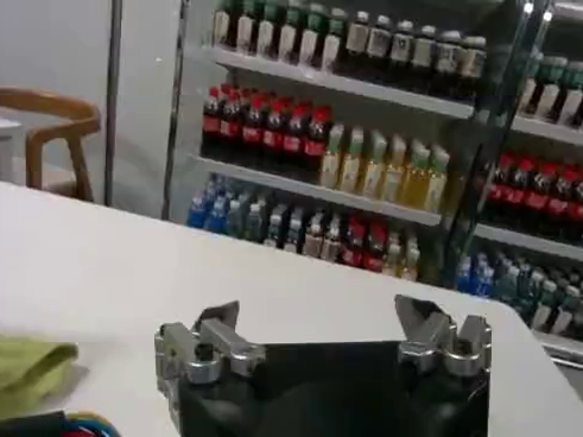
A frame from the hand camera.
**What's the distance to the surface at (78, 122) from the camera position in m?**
1.50

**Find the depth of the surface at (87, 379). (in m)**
0.33

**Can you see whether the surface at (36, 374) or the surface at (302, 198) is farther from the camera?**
surface at (302, 198)

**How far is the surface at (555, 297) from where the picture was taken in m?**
1.33

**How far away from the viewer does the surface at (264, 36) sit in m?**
1.26

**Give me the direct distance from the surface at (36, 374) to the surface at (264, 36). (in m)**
1.18

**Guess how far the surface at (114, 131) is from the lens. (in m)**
2.04

